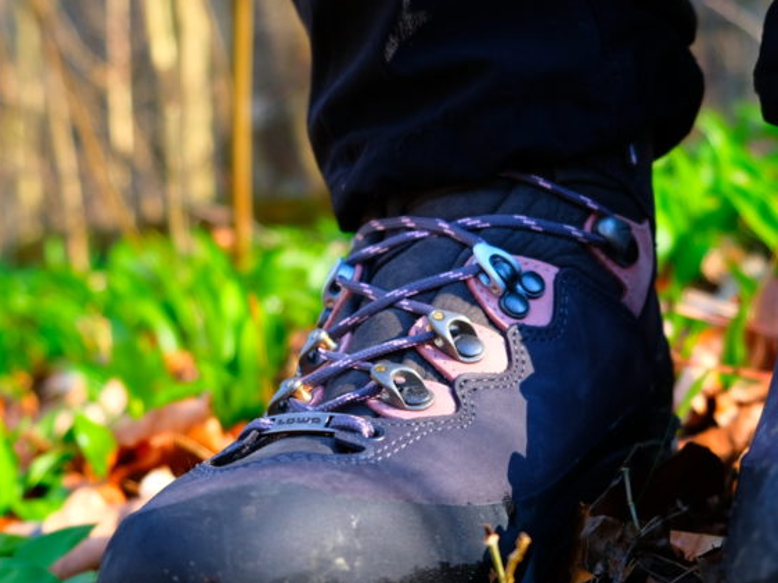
How far from the camera would you say the purple shoelace at (402, 299) is?
A. 20.3 centimeters
B. 211.8 centimeters
C. 97.0 centimeters
D. 44.4 centimeters
Answer: D.
